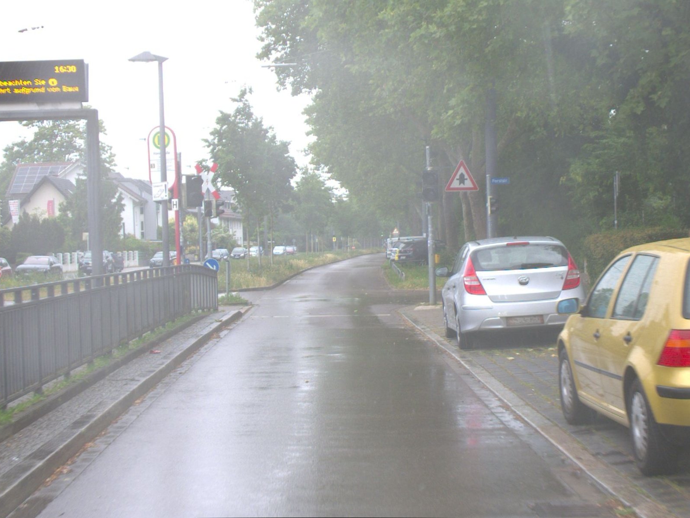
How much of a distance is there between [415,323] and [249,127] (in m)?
27.5

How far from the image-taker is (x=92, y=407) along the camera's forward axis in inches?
509

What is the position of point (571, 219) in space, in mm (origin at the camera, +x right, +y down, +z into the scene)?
(9368, -1622, 61454)

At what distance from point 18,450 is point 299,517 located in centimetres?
276

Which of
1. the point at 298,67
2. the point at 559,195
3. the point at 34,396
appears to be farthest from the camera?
the point at 559,195

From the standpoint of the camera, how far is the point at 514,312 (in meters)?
19.3

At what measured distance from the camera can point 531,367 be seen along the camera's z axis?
17.3 m

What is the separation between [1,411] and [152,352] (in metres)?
8.13

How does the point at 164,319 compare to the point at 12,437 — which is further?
the point at 164,319

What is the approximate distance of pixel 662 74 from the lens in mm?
25813

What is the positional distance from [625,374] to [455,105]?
2263 cm

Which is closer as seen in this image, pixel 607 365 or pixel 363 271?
pixel 607 365

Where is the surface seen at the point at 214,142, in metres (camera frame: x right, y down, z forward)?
(-4.38, -3.86, 49.39)

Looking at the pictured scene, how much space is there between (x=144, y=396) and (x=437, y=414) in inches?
837

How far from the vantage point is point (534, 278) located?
19399 mm

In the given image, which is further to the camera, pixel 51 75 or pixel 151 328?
pixel 151 328

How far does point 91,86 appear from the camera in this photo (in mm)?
16599

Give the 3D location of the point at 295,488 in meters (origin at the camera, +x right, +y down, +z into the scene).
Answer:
(-0.31, 1.43, 9.27)

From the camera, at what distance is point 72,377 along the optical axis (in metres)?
13.5

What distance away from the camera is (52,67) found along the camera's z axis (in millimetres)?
16570

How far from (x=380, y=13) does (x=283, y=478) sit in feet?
66.9

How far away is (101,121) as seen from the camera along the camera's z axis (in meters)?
16.6

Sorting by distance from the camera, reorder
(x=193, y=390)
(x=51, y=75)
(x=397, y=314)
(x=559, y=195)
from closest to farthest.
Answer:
(x=193, y=390) < (x=51, y=75) < (x=397, y=314) < (x=559, y=195)
